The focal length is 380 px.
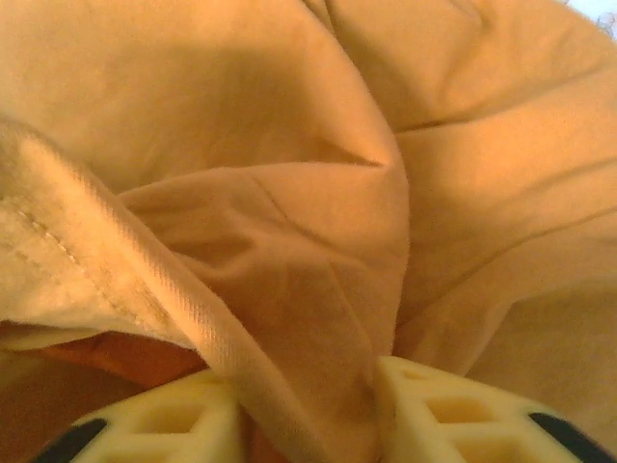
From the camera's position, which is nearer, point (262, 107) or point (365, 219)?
point (365, 219)

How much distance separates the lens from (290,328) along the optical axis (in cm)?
9.2

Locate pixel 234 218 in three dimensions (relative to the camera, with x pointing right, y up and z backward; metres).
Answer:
(-0.020, 0.003, -0.099)

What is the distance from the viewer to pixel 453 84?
15.4cm

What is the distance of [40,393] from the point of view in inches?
3.90

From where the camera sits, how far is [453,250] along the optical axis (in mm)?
127

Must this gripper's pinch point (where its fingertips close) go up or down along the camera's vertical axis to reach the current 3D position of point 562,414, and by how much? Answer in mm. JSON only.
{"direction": "down", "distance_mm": 18}

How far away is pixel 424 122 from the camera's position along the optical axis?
0.498 ft

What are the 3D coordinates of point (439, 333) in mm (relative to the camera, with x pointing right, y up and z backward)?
(40, -32, -117)

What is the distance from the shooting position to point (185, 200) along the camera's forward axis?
0.10 meters

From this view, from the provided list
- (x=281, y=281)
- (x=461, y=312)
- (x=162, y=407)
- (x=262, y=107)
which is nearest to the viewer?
(x=162, y=407)

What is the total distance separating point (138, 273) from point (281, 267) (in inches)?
1.38

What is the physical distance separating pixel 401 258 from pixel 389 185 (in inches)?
0.90

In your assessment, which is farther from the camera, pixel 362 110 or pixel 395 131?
pixel 395 131

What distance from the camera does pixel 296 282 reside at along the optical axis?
0.315 feet

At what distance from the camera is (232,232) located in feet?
0.32

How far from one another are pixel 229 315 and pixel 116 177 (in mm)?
107

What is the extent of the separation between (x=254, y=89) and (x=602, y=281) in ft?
0.44

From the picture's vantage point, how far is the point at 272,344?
8.9 centimetres

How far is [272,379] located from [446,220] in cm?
8.8

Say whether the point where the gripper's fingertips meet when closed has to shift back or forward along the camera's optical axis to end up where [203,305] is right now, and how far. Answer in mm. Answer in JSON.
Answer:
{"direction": "back", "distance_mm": 25}

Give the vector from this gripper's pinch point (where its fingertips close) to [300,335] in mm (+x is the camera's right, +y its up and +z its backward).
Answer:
(-4, 10, 1)

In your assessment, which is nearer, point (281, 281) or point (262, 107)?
point (281, 281)

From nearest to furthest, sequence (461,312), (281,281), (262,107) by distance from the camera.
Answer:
(281,281) < (461,312) < (262,107)

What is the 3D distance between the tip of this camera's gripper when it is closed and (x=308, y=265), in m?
0.03

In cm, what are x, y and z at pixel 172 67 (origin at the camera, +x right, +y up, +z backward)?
(-5.7, 6.8, -15.4)

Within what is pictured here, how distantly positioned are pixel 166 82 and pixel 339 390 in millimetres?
135
